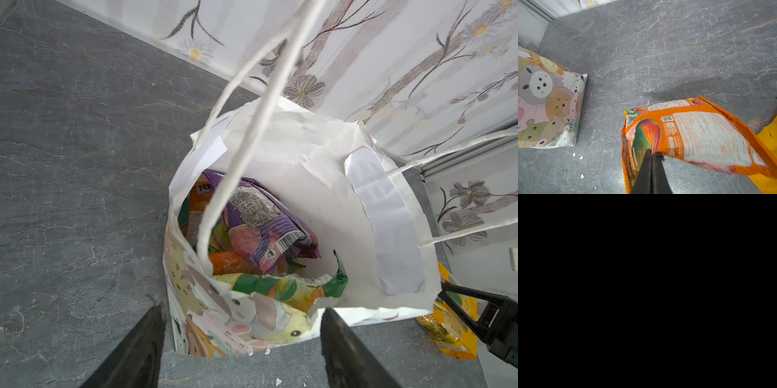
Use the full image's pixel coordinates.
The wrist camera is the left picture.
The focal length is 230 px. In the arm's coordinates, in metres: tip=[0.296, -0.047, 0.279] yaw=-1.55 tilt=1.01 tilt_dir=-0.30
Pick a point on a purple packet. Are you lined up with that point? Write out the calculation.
Purple packet: pixel (263, 223)
Where the gripper would land, going straight down: (148, 314)
Gap right in the picture ≈ 0.076 m
Gap up in the picture ≈ 0.077 m
Picture right, in the arm's axes = (cos(yaw), sin(yaw)) = (cos(-1.55), sin(-1.55)) = (0.021, -1.000)
Picture up, in the arm's axes = (-sin(yaw), cos(yaw)) = (1.000, 0.021)
Move = gap right × picture right + gap up × picture up = 0.076 × (0.021, -1.000) + 0.077 × (1.000, 0.021) = (0.079, -0.074) m
Goal = tip + move = (0.296, -0.047) + (0.079, -0.074) = (0.375, -0.121) m
Distance to move = √(0.079² + (-0.074)²) = 0.108 m
Lined up (within 0.02 m)? 0.108 ≥ 0.02, so no
